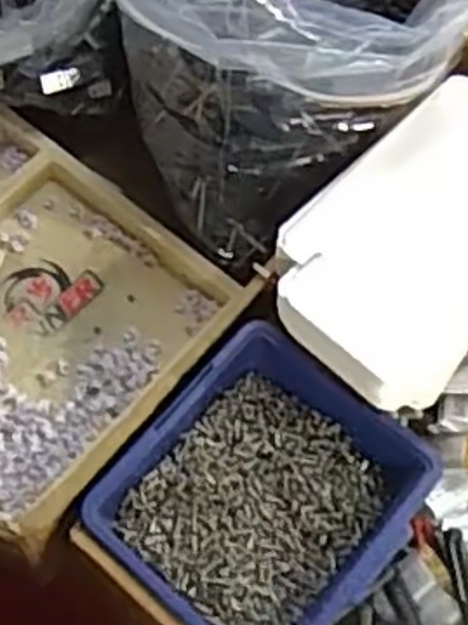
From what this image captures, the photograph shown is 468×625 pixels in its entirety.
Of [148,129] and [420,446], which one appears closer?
[420,446]

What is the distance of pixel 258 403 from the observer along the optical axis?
538mm

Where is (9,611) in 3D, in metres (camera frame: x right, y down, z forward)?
(-0.168, 0.221, 0.751)

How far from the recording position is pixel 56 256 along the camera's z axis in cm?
60.7

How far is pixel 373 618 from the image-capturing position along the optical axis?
0.513m

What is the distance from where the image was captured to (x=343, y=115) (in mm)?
533

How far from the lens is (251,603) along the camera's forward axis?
0.491 metres

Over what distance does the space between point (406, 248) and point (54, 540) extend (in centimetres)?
22.9

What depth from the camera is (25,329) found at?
0.582m

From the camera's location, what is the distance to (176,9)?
46.4 centimetres

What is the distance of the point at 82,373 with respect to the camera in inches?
22.37

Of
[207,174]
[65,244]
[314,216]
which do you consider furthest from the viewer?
[65,244]

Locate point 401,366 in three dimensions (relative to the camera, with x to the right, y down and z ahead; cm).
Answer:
(8.4, 2.6, 51.8)

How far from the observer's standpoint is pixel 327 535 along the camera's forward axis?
1.677ft

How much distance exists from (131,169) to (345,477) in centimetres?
25.4

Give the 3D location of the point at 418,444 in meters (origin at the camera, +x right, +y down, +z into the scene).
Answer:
(0.091, 0.065, 0.512)

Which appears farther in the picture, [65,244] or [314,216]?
[65,244]

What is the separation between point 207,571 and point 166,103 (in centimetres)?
24.8

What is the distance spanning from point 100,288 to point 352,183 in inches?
7.00

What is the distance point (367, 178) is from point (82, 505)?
0.218m

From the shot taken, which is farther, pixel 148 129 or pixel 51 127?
pixel 51 127

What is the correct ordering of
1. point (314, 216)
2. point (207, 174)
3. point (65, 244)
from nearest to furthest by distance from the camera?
point (314, 216) < point (207, 174) < point (65, 244)

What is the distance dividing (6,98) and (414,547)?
0.355 meters
